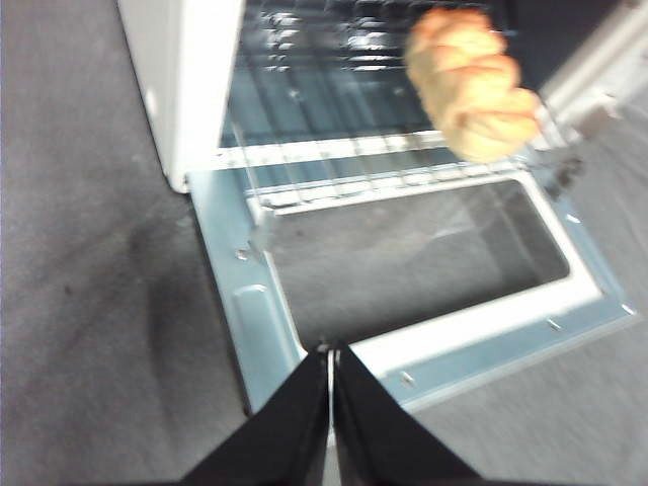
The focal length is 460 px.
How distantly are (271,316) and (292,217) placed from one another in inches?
4.09

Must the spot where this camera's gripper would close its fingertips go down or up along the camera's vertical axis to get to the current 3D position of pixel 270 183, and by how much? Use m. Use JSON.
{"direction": "up", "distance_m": 0.064}

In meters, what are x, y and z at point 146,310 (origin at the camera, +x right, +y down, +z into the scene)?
(-0.107, 0.039, 0.268)

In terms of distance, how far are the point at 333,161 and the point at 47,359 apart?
20.3 centimetres

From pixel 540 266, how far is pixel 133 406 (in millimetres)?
326

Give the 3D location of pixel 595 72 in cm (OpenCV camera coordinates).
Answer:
(19.3, -12.5, 33.7)

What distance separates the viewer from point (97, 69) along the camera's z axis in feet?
1.100

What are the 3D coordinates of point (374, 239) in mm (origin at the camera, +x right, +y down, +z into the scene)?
(32, -3, 347)

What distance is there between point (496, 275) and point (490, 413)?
110 mm

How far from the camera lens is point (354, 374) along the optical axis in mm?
97

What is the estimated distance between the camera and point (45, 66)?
322 millimetres

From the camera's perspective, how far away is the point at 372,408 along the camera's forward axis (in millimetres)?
83

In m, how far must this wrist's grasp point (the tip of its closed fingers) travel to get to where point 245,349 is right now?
0.113

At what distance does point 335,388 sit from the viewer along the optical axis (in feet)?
0.311

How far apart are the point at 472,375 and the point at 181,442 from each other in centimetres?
16.5

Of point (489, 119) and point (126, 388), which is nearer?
point (126, 388)

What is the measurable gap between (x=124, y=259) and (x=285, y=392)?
221 mm

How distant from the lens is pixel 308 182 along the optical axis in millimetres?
299

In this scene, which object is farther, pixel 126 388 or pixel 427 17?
pixel 427 17

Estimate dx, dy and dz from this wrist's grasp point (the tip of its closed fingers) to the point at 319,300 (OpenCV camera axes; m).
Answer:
(-0.008, 0.011, 0.175)

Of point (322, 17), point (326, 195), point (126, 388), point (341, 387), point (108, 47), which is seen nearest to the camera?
point (341, 387)

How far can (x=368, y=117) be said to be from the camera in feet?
1.218

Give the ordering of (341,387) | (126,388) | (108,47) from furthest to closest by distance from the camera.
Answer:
(108,47), (126,388), (341,387)

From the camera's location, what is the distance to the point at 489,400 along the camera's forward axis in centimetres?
31.6

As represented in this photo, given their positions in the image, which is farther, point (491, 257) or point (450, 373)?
point (491, 257)

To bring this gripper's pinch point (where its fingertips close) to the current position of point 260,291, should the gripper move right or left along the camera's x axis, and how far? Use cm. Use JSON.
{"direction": "left", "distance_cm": 3.9}

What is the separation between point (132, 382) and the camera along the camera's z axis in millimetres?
247
